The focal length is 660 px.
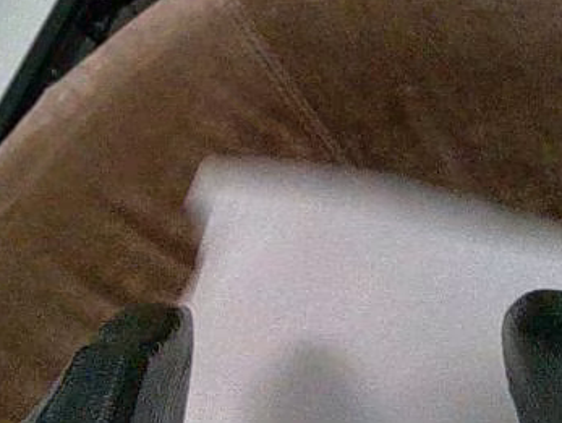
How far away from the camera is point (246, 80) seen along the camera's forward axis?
467mm

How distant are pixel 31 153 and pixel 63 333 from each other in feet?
0.44

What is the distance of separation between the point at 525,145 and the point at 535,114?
2.2cm

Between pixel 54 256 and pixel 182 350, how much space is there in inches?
16.66

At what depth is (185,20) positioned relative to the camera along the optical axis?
48.5cm

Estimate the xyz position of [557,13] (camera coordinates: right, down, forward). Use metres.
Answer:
(0.154, -0.109, 0.373)

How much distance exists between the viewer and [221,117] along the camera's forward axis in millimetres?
472

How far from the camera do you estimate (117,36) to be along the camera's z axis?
50.6 cm

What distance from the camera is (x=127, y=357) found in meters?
0.08

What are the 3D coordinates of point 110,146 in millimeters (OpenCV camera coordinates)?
(-122, -46, 487)

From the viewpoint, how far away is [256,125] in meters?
0.47

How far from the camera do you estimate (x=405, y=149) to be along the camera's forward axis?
448 mm

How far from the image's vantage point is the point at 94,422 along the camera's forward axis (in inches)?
2.58

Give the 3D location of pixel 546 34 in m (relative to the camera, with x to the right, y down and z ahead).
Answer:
(0.150, -0.099, 0.379)

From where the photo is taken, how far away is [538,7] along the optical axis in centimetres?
37.6

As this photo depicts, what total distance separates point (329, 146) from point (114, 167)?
15.6 cm
